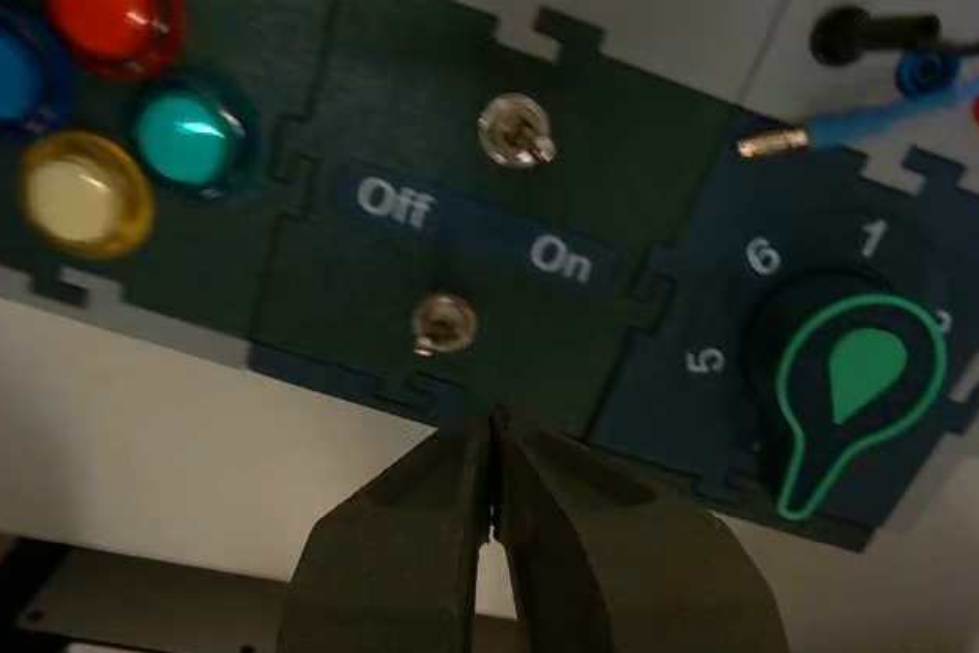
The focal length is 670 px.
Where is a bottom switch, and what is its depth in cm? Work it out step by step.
Pixel: (442, 324)
Edge pixels: (412, 324), (476, 324)
Apparent size = 476 - 412 = 64 px
Real size ≈ 1.8 cm
Distance from the camera = focal length * real size / apparent size = 670 * 1.8 / 64 = 18.8 cm
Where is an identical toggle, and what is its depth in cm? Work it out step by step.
Pixel: (517, 133)
Edge pixels: (504, 93), (524, 168)
Apparent size = sqrt((524 - 504)^2 + (168 - 93)^2) = 78 px
Real size ≈ 1.9 cm
Distance from the camera = focal length * real size / apparent size = 670 * 1.9 / 78 = 16.3 cm
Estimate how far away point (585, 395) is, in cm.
19.3
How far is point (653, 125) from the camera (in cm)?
16.7
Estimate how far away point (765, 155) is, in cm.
16.9
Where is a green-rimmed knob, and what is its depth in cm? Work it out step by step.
Pixel: (844, 380)
Edge pixels: (764, 303), (880, 443)
Apparent size = sqrt((880 - 764)^2 + (443 - 303)^2) = 182 px
Real size ≈ 4.6 cm
Distance from the camera = focal length * real size / apparent size = 670 * 4.6 / 182 = 16.9 cm
